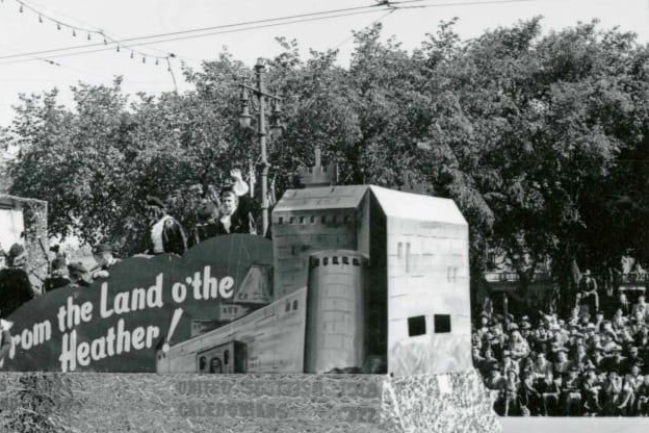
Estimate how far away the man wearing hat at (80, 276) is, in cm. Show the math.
Endpoints: (79, 261), (79, 286)
Real size ≈ 24.8 cm
Apparent size = 286 - 261 = 25 px
Focal length ≈ 1070 px
Depth = focal length * real size / apparent size = 1070 * 24.8 / 25 = 1061.4 cm
